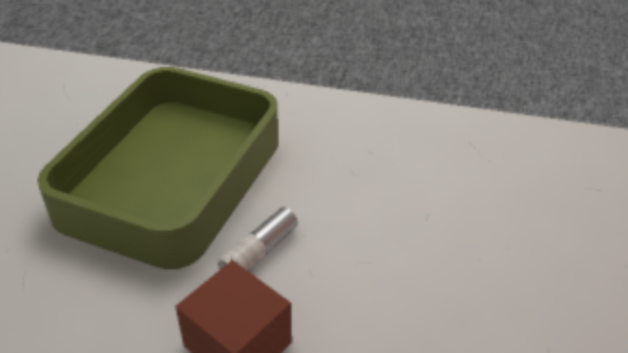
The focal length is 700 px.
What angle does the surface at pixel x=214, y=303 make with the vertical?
~90 degrees
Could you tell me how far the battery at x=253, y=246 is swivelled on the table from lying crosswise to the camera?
~51 degrees
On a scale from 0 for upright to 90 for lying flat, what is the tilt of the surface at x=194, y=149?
~90 degrees
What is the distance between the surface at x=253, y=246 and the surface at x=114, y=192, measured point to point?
~0.099 m
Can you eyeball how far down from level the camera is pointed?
~43 degrees
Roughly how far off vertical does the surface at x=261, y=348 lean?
~0 degrees
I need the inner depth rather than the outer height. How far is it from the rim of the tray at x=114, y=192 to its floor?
~0.026 m
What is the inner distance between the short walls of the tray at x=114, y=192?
~0.120 m
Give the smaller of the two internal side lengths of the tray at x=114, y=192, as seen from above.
~0.088 m
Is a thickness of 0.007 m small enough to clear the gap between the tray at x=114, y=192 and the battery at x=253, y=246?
Yes
